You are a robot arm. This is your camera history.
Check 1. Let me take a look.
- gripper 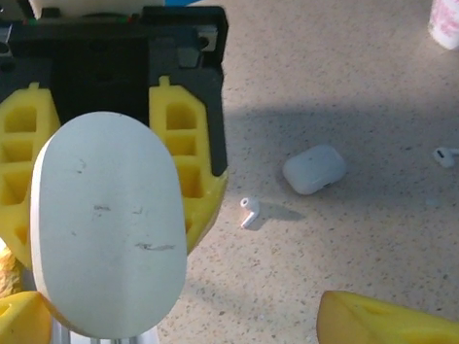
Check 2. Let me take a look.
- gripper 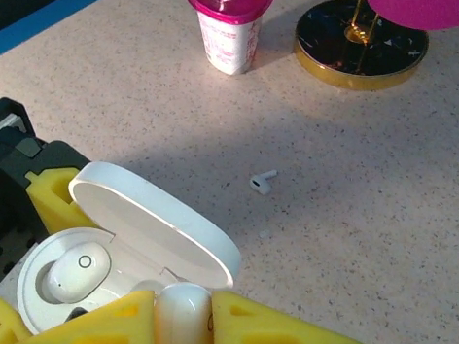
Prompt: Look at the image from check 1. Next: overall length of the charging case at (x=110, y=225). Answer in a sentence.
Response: The object referred to as the charging case at (x=110, y=225) is roughly 2.0 in long.

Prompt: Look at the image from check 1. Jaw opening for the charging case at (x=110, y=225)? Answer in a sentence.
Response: The width across the charging case at (x=110, y=225) works out to 1.3 in.

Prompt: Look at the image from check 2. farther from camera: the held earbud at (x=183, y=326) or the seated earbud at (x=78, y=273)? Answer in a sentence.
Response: Checking the held earbud at (x=183, y=326) against the seated earbud at (x=78, y=273), the farther from the camera turns out to be the seated earbud.

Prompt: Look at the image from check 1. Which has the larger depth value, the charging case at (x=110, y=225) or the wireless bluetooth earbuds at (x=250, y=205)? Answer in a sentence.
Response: Of the pair the charging case at (x=110, y=225) and the wireless bluetooth earbuds at (x=250, y=205), the one farther out is the wireless bluetooth earbuds.

